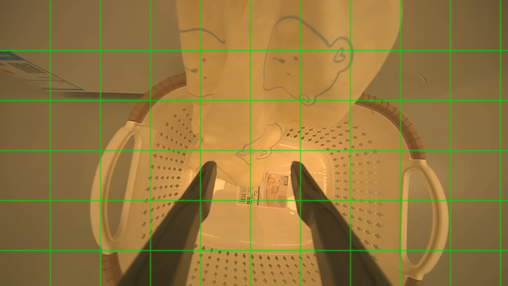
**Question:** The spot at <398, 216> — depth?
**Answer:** It's roughly 180 millimetres from the lens.

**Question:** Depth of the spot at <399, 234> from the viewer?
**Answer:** 176 millimetres, roughly.

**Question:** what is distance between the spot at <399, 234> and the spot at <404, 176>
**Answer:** It comes to 55 millimetres.

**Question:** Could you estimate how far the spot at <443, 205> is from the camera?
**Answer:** I'd estimate 142 millimetres.

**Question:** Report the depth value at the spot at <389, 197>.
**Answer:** 193 millimetres, roughly.

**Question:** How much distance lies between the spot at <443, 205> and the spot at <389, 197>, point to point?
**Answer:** Just about 52 millimetres.

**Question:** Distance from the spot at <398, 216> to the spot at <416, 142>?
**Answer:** That's roughly 74 millimetres.

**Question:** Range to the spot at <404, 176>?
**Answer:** About 176 millimetres.

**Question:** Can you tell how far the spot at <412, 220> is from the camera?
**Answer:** Around 358 millimetres.

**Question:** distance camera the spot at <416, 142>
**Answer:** The depth is 164 millimetres.

